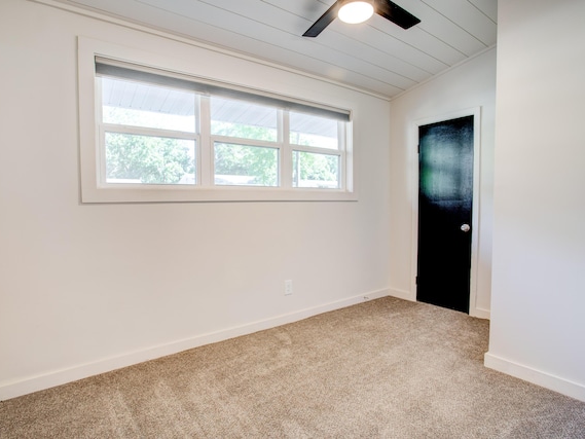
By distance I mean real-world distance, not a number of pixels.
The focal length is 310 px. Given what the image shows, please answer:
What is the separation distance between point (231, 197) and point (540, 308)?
90.7 inches

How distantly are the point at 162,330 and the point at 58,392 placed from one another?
0.68 meters

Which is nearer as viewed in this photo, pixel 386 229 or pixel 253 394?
pixel 253 394

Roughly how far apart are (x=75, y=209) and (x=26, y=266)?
0.43m

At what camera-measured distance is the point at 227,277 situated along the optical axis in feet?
8.67

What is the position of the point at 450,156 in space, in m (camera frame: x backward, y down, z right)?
(-3.36, -0.68, 1.70)

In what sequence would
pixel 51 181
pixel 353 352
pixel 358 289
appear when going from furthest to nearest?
pixel 358 289, pixel 353 352, pixel 51 181

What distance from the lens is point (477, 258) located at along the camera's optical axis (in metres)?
3.17

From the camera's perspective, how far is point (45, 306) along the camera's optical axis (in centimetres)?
193

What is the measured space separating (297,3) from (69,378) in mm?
2941

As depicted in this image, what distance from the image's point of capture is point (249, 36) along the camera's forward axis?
95.6 inches

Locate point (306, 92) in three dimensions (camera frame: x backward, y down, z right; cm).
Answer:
(-306, -126, 14)

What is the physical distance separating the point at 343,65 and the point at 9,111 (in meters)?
2.62

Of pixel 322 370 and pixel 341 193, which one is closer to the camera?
pixel 322 370

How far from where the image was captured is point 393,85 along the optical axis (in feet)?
11.6

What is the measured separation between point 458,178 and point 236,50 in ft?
8.29

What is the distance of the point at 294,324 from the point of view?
2.98 meters

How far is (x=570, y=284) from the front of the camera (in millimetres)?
1871

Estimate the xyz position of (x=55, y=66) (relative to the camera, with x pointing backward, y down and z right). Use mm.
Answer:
(-1921, -958, -1487)

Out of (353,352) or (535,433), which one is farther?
(353,352)

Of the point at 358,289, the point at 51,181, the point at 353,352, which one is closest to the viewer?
the point at 51,181

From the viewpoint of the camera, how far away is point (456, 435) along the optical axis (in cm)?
154

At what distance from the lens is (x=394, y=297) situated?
3842mm
